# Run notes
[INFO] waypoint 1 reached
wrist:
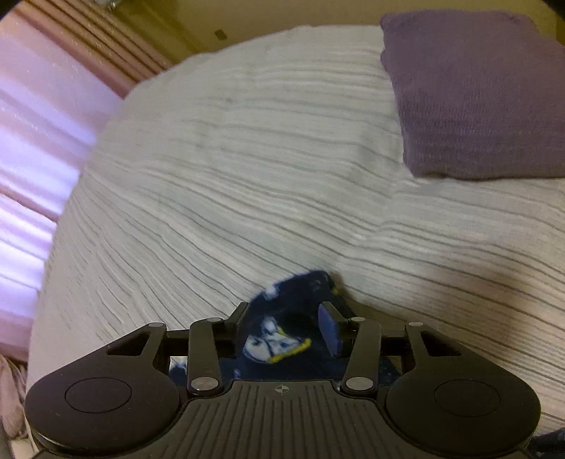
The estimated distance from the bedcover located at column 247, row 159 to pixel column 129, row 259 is 9.4 in.
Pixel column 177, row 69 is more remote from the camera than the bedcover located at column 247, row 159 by 10.0 in.
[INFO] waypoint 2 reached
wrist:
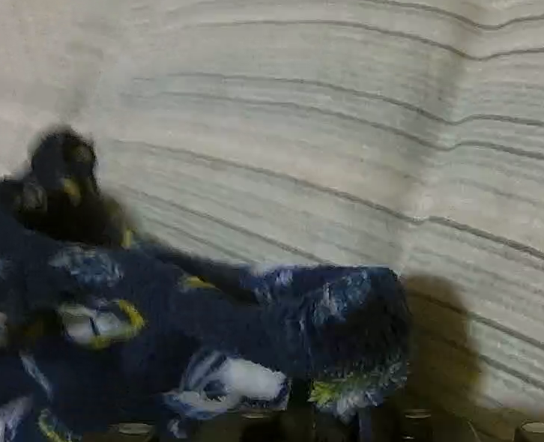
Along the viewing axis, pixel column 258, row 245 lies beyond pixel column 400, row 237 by 1.3 in.
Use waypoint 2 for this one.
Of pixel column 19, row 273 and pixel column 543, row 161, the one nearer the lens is pixel column 543, row 161.
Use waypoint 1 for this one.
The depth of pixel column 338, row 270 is 8.1 in.
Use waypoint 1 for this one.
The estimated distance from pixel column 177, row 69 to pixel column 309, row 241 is 25.3 in.
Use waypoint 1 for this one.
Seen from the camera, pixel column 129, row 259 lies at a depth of 13.9 in.
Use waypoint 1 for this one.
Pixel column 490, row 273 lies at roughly 5.6 in from the camera.
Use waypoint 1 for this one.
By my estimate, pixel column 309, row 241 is 8.8 in from the camera.
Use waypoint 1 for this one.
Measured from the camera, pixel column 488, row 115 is 4.9 in away.
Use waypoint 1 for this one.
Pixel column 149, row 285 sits 12.2 in from the camera.
